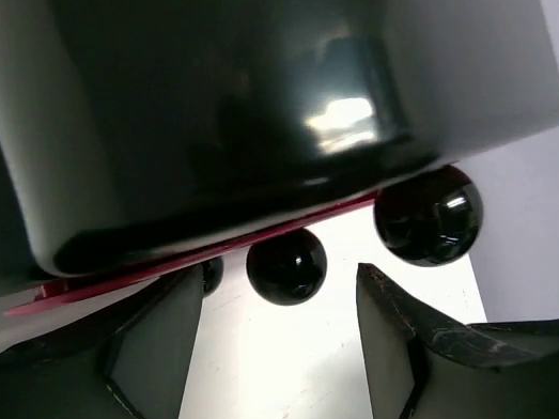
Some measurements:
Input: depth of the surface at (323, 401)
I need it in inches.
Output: 11.4 inches.
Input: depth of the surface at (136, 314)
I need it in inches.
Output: 3.7 inches.
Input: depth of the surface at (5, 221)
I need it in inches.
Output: 3.0 inches.
